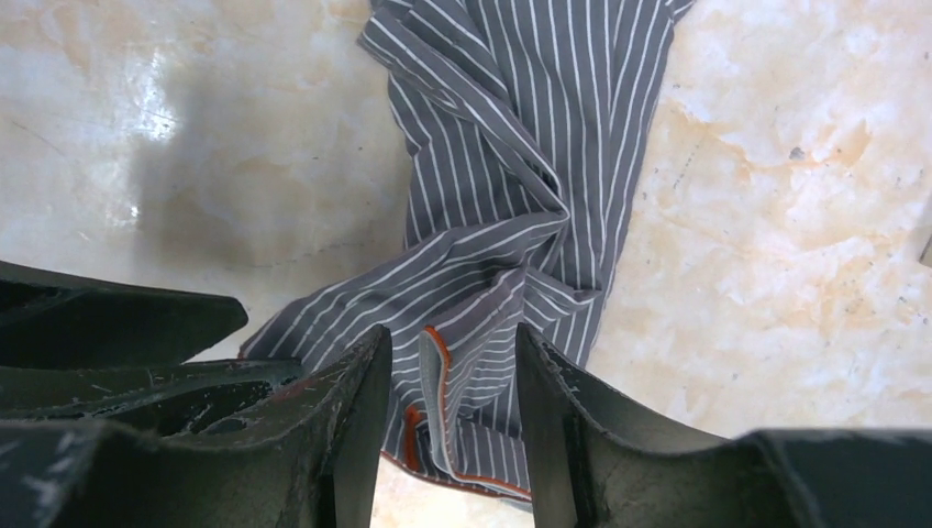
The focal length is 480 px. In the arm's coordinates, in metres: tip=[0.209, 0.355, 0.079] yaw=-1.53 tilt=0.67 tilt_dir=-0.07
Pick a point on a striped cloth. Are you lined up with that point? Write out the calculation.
Striped cloth: at (525, 77)
Spot straight below the gripper: (453, 332)
Error right in the picture ≈ 0.030 m
Error up in the picture ≈ 0.084 m
Picture right, in the arm's axes = (cos(yaw), sin(yaw)) = (cos(-1.53), sin(-1.53)) = (0.041, -0.999)
Picture up, in the arm's axes = (-sin(yaw), cos(yaw)) = (0.999, 0.041)
Move = error right × picture right + error up × picture up = 0.030 × (0.041, -0.999) + 0.084 × (0.999, 0.041) = (0.085, -0.027) m
Goal = tip + move = (0.209, 0.355) + (0.085, -0.027) = (0.294, 0.328) m
Length of the move = √(0.085² + (-0.027)²) = 0.089 m
Lined up (within 0.02 m)? 0.089 ≥ 0.02, so no
